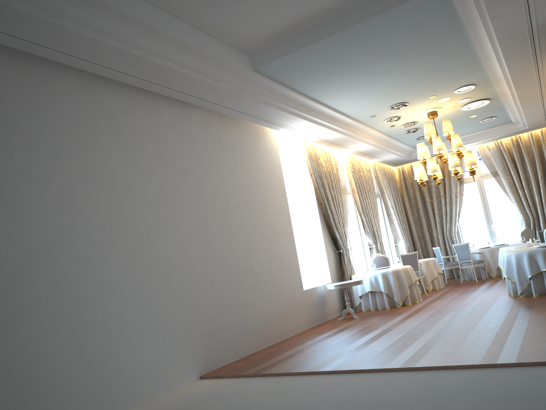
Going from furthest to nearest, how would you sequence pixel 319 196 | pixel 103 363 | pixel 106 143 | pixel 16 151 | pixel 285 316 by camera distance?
1. pixel 319 196
2. pixel 285 316
3. pixel 106 143
4. pixel 103 363
5. pixel 16 151

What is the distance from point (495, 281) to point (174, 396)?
948cm

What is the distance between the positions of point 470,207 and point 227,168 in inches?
655

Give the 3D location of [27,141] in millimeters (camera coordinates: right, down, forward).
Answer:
(-2690, -698, 5181)

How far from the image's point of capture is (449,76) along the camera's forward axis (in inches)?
357

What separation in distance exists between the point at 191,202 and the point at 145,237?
1.17m

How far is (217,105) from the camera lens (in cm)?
774

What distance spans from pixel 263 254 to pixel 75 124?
4122 millimetres

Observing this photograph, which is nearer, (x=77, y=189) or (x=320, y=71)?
(x=77, y=189)

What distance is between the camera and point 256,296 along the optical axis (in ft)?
26.9

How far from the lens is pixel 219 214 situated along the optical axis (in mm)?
7824

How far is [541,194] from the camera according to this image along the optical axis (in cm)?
1421

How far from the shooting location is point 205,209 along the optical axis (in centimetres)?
752

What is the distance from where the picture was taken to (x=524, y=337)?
556cm

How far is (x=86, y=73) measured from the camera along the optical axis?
609cm

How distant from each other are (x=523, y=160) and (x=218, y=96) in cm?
1129

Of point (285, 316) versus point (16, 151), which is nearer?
point (16, 151)

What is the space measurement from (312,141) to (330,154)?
3.59 feet

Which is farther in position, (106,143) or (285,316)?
(285,316)

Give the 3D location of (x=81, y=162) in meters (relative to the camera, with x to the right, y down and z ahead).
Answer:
(-2.32, -0.52, 5.72)

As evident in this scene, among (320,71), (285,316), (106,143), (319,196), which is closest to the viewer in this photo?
(106,143)

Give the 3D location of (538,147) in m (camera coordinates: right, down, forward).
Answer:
(8.11, -1.77, 14.46)

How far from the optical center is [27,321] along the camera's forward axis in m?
4.76
